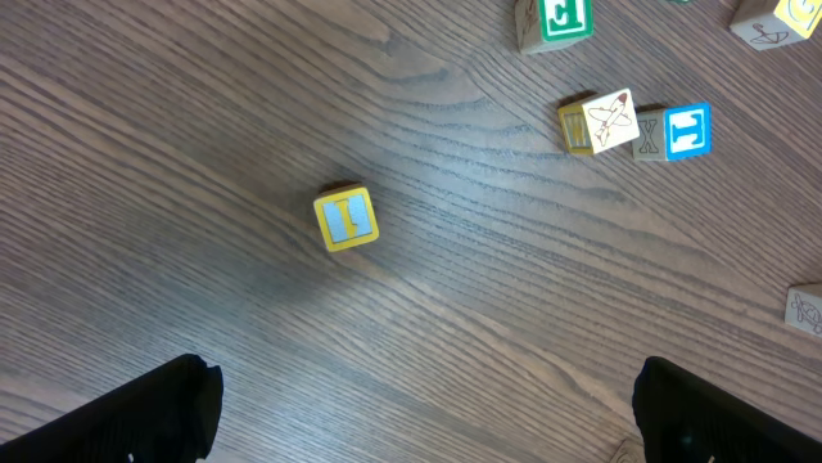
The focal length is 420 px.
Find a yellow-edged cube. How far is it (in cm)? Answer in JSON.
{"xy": [597, 121], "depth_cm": 23.7}
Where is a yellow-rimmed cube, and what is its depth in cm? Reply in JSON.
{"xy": [343, 210], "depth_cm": 22.5}
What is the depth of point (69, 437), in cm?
6.0
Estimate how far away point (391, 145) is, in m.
0.252
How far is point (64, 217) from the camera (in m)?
0.234
